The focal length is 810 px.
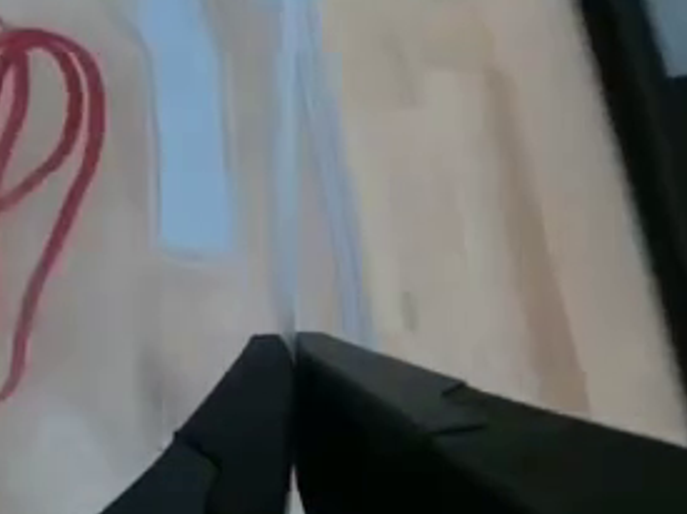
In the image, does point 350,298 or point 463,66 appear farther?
point 463,66

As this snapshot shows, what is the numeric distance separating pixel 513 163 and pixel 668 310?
0.093 metres

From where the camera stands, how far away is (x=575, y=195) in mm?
348

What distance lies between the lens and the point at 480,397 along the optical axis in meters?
0.079

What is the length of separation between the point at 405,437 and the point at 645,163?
0.322 m

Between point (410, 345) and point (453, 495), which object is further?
point (410, 345)

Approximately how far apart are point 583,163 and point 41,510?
10.02 inches

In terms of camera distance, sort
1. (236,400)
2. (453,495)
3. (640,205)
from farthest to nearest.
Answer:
(640,205)
(236,400)
(453,495)

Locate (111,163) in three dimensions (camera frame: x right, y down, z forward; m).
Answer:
(-0.071, -0.029, 0.238)

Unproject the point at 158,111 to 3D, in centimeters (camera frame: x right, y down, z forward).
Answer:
(-5.9, -4.7, 25.0)

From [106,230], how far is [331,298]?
0.079 metres

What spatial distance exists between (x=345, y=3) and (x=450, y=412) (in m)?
0.252

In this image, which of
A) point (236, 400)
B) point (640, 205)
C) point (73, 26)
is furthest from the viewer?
point (640, 205)

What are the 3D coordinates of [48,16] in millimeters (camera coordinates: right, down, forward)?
(-91, -74, 236)

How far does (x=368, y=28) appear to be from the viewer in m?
0.305

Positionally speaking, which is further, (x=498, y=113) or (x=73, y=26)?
(x=498, y=113)

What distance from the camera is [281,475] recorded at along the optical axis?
6.7cm

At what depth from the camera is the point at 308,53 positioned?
0.287 m

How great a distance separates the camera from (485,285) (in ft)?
1.023

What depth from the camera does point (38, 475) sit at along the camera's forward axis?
209 millimetres

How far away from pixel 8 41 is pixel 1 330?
0.286 feet

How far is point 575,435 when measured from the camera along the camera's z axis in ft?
0.226

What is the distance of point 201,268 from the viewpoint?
0.248 meters
